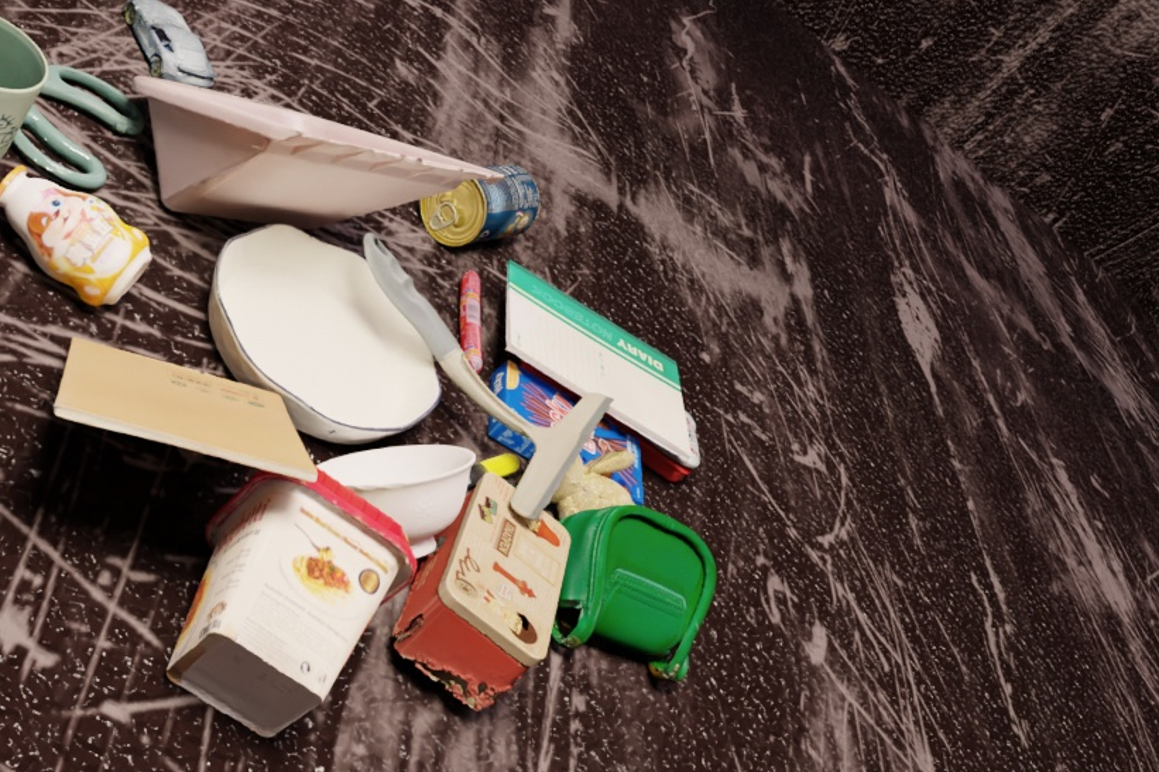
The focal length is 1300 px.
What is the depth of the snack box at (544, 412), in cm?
115.3
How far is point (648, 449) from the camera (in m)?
1.212
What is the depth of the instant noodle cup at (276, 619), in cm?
77.2
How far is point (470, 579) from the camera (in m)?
0.877
